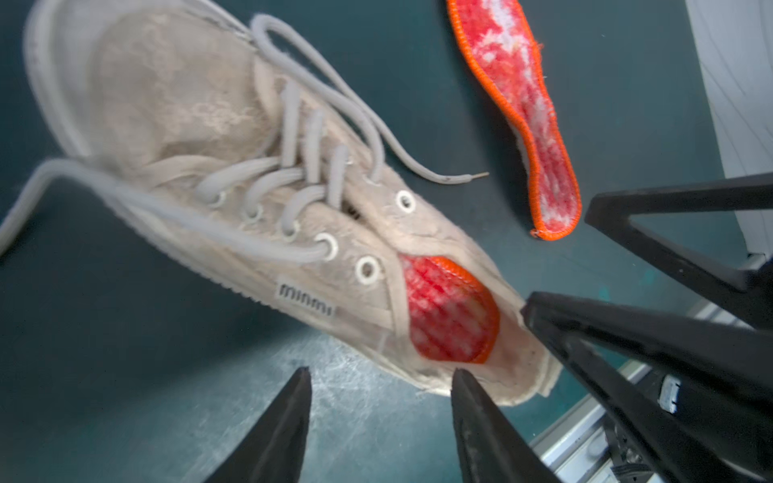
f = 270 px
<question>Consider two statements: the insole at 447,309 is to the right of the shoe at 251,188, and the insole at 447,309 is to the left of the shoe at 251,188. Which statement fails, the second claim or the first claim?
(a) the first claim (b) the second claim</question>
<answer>(b) the second claim</answer>
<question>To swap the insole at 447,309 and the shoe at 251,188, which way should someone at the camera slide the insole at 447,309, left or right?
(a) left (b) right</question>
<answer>(a) left</answer>
